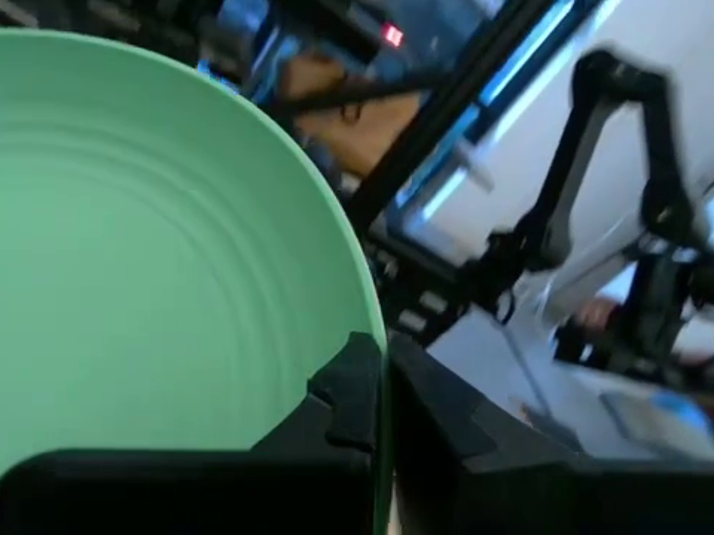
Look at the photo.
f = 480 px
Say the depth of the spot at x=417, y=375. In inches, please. It's 3.2 in away.
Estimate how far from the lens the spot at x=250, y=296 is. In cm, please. Approximately 14.9 cm.
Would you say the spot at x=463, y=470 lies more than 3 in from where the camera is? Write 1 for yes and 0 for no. 0
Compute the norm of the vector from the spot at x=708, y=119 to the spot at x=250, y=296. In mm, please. Estimated: 2910 mm.
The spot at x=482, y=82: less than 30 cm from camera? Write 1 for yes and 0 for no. 0
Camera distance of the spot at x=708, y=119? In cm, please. I'd estimate 240.2 cm.
